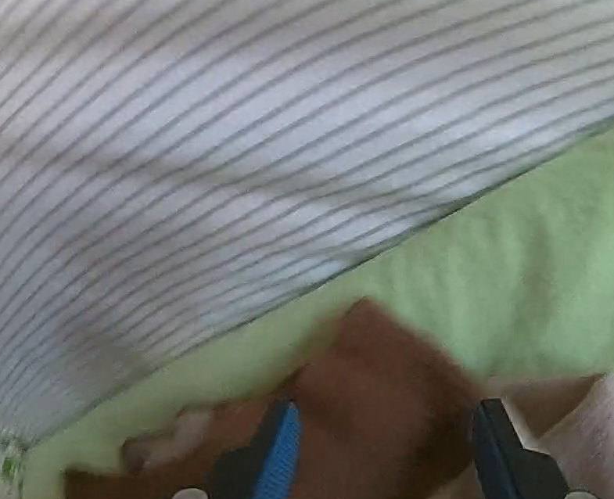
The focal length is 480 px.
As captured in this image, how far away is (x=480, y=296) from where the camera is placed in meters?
0.21

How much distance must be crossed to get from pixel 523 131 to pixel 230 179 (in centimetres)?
13.4

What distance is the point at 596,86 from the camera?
6.81 inches

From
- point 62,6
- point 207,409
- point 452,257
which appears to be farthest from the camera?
point 207,409

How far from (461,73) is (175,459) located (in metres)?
0.28

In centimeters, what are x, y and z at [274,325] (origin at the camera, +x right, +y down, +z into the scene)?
(-1.9, 4.3, 27.5)

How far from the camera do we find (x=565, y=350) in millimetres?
179

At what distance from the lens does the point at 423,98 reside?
0.619 feet

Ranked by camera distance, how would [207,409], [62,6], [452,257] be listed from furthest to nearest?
[207,409] > [452,257] > [62,6]

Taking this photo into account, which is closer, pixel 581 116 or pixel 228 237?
pixel 581 116

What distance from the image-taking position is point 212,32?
0.575 ft

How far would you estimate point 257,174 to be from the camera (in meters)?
0.22

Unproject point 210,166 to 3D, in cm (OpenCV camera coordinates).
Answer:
(-4.5, -3.8, 21.8)

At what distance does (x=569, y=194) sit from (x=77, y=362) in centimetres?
35.5

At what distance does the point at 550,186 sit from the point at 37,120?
9.54 inches

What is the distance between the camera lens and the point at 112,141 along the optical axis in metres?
0.21

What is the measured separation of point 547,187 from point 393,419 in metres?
0.13

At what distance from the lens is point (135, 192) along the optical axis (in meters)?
0.23

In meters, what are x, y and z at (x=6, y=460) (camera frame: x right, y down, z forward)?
(-0.416, 0.262, 0.510)

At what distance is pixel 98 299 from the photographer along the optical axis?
11.38 inches

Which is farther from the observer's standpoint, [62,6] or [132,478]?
[132,478]

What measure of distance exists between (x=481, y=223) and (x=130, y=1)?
18.2cm

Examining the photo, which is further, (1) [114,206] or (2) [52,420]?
(2) [52,420]
